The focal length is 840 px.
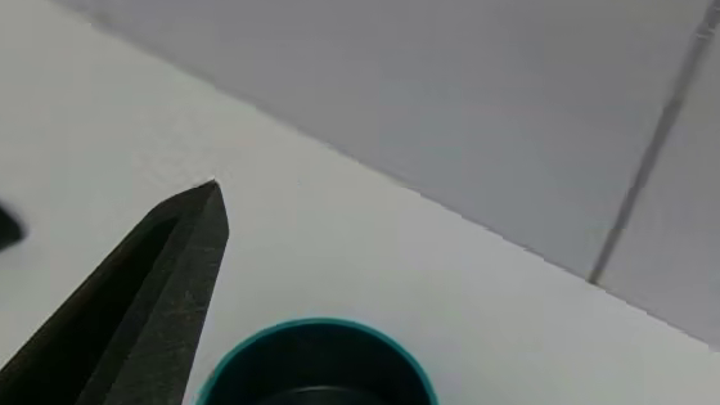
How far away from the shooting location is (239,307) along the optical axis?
528 mm

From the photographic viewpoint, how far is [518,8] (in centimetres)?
45.2

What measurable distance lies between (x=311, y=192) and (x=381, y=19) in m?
0.141

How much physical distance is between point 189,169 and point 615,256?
0.983ft

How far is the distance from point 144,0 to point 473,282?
31.9 cm

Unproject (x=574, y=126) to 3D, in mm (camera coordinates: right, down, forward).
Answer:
(125, -44, 477)

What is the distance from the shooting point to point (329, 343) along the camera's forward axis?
44.7cm

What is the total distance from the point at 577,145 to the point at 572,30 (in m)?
0.075

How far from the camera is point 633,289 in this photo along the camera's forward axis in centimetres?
53.3

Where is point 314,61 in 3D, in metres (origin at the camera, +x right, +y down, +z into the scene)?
(-0.028, -0.094, 0.576)

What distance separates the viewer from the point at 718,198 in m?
0.446

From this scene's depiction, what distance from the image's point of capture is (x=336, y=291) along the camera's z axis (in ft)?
1.777

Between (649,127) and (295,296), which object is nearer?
(649,127)

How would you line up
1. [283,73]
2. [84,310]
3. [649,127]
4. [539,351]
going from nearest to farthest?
[84,310] < [649,127] < [539,351] < [283,73]

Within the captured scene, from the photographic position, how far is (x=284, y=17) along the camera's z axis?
1.861 feet

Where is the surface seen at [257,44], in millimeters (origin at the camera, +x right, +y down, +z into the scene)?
(-68, -108, 600)

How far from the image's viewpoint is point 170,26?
25.55 inches

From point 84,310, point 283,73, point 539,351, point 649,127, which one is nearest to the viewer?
point 84,310

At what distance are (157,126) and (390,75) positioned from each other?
0.629ft

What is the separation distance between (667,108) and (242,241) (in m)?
0.285

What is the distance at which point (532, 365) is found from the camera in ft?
1.678

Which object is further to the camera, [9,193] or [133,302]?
[9,193]

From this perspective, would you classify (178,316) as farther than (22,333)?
No
